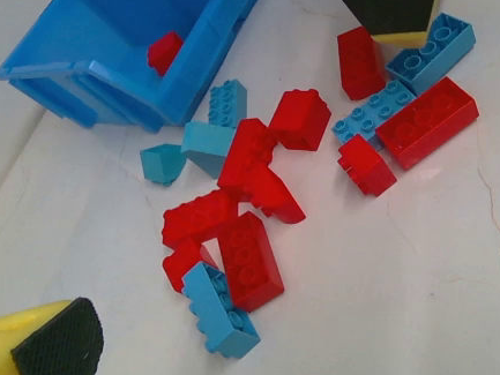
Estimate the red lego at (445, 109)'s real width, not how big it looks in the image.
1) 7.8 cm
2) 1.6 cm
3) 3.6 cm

3) 3.6 cm

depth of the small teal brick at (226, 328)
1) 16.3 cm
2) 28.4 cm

2) 28.4 cm

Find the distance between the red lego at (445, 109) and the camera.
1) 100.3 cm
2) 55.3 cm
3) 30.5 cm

3) 30.5 cm

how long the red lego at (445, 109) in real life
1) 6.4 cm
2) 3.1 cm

1) 6.4 cm

